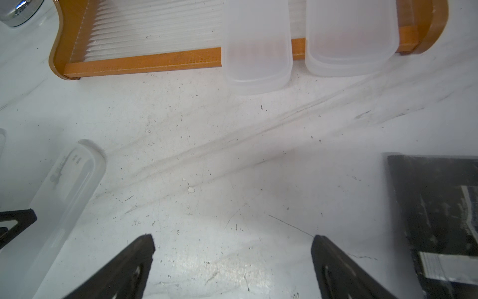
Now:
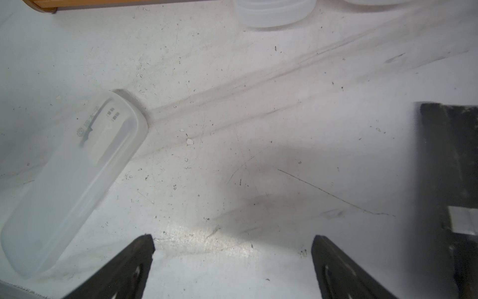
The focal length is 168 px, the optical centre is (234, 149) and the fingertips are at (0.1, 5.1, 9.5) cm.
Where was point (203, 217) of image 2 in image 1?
[203, 261]
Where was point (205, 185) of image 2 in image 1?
[204, 230]
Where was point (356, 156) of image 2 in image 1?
[337, 202]
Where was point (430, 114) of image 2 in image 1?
[396, 166]
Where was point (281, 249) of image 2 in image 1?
[275, 292]
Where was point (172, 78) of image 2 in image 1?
[176, 133]
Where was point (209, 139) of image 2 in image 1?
[207, 187]
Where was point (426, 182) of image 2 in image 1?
[401, 227]
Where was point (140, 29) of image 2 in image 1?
[148, 92]
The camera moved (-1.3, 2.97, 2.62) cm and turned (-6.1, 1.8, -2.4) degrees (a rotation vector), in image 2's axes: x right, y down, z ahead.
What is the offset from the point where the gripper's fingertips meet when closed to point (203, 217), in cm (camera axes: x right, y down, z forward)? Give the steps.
Same point in image 1: (203, 261)
Lens distortion: small, but non-square pixels can throw off triangulation
Depth by eye ≈ 16.8 cm
Right of the camera ≈ -3.1 cm
Down from the camera ≈ 6.3 cm
From the fingertips = (right, down, depth) - fingertips = (-3.1, 6.3, 16.8) - (0.1, 5.1, 9.5) = (-3.2, 1.2, 7.3) cm
If I closed now, would that point be between the fingertips? no
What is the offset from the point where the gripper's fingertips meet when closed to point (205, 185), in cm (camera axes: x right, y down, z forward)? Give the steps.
Same point in image 1: (204, 230)
Lens distortion: small, but non-square pixels can throw off triangulation
Depth by eye ≈ 17.1 cm
Right of the camera ≈ -3.0 cm
Down from the camera ≈ 3.4 cm
From the fingertips = (right, down, depth) - fingertips = (-3.0, 3.4, 17.1) - (0.1, 5.1, 9.5) = (-3.1, -1.7, 7.6) cm
If I closed now, would that point be between the fingertips? no
